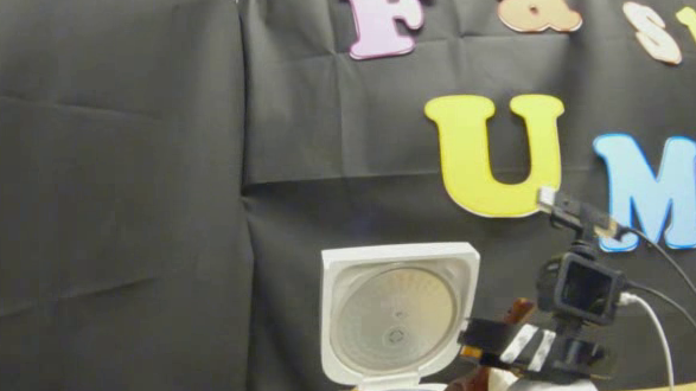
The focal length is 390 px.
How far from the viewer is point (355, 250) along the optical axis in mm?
536

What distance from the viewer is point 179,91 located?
842 mm

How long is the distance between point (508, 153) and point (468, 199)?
0.538ft

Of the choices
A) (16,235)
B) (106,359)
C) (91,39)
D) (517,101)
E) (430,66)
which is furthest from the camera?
(430,66)

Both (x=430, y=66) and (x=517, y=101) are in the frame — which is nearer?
(x=517, y=101)

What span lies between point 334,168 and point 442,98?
1.147ft

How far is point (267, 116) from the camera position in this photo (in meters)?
1.05

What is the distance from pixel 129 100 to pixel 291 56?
532 millimetres

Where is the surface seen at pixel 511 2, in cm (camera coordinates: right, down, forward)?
(50.7, -62.0, 88.0)

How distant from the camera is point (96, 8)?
23.90 inches

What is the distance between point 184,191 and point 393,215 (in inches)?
19.98

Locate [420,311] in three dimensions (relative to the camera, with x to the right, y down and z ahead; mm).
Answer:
(123, 202, 572)

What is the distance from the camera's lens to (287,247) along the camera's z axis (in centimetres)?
99.2

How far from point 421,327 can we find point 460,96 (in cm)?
63.1

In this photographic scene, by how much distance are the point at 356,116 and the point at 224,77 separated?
1.313 feet

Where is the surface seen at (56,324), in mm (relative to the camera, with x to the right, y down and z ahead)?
(-490, 247, 470)

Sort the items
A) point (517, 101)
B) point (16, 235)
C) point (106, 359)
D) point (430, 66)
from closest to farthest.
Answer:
point (16, 235), point (106, 359), point (517, 101), point (430, 66)

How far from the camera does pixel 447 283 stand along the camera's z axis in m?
0.57

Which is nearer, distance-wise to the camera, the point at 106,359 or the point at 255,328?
the point at 106,359

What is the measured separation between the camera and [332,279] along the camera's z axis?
0.51 metres

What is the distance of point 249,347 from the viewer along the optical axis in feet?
3.21

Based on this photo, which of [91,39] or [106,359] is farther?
[91,39]

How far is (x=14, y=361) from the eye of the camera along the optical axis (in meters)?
0.38
